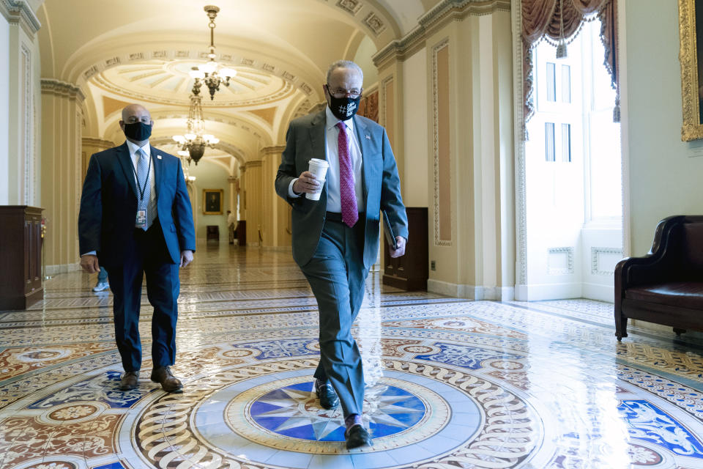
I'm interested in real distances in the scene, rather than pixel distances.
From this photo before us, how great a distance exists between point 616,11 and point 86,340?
5312 mm

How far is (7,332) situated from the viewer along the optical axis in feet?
13.5

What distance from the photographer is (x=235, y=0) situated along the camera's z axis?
8.98 meters

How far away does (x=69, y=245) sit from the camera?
33.8 ft

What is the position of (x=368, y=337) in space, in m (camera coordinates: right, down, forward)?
(0.13, 0.79, 3.78)

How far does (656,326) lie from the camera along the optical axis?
398cm

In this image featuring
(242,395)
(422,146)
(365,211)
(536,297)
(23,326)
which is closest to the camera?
(365,211)

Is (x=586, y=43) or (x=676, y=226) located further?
(x=586, y=43)

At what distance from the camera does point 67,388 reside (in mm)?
2615

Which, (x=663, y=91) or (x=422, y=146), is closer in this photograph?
(x=663, y=91)

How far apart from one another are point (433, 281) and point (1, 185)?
552 centimetres

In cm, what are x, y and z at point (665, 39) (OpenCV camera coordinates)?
(250, -155, 391)

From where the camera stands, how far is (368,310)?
199 inches

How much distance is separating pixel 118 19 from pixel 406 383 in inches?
386

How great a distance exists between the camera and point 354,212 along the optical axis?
204 centimetres

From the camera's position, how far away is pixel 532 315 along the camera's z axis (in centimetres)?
471

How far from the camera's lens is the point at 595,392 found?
8.09ft

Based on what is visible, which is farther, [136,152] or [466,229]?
[466,229]

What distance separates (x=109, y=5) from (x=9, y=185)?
461cm

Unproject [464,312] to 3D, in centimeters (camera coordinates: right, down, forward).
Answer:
(113, 78, 490)

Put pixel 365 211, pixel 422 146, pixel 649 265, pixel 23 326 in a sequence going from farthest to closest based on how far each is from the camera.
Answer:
pixel 422 146 → pixel 23 326 → pixel 649 265 → pixel 365 211

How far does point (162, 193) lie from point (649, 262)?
3.42 meters

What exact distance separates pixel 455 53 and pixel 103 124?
13.4 m
